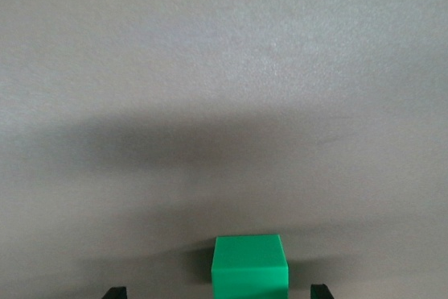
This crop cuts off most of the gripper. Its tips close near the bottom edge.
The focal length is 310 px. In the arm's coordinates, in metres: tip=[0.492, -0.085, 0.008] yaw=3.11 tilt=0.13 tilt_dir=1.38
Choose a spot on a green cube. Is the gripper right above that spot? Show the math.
Green cube: pixel (249, 268)
Spot straight below the gripper: (219, 291)
Offset right in the image ~ 0.016 m
Offset up in the image ~ 0.025 m
Image right, in the arm's axes = (cos(yaw), sin(yaw)) = (cos(3.11), sin(3.11)) = (-1.000, 0.032)
Image up, in the arm's axes = (-sin(yaw), cos(yaw)) = (-0.032, -1.000)
Move = offset right * image right + offset up * image up = 0.016 * (-1.000, 0.032) + 0.025 * (-0.032, -1.000) = (-0.017, -0.024) m
Goal = tip + move = (0.492, -0.085) + (-0.017, -0.024) = (0.475, -0.109) m
Length of the move = sqrt((-0.017)**2 + (-0.024)**2) = 0.029 m
Lined up (within 0.02 m)? 0.029 >= 0.02, so no
